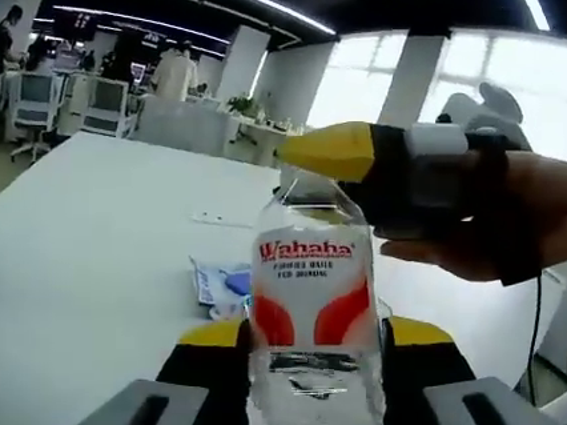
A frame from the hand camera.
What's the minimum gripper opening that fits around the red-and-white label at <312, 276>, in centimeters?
About 4.5 centimeters, judging by the image.
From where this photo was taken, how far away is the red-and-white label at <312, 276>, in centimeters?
Roughly 9.8 centimeters from the viewpoint.
